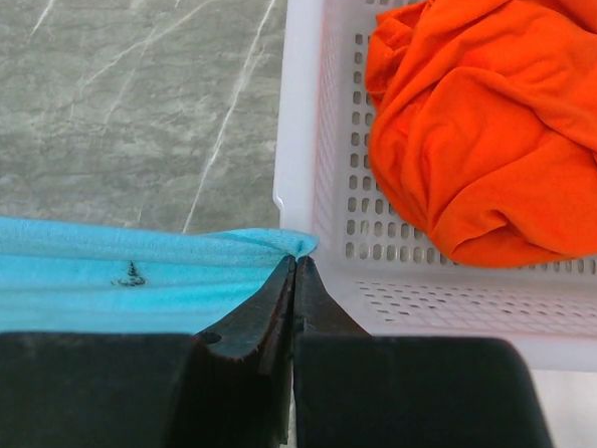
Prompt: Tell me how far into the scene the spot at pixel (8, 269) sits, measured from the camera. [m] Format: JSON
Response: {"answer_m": 0.179}

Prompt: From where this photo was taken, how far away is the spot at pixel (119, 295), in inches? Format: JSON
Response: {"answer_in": 7.0}

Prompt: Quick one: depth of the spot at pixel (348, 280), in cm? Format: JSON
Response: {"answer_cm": 25.4}

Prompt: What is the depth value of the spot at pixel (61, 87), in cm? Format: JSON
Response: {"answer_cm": 27.4}

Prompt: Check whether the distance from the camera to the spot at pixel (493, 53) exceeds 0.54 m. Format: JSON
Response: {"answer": false}

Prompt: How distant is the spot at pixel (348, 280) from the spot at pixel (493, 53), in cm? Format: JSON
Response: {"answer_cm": 17.3}

